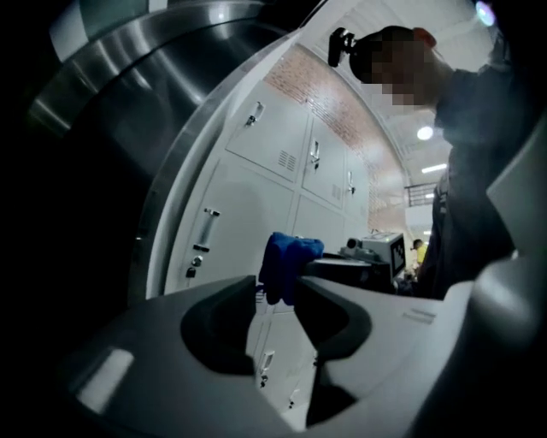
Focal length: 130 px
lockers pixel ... (257, 189)
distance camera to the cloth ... 118 mm
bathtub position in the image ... No bathtub in this image
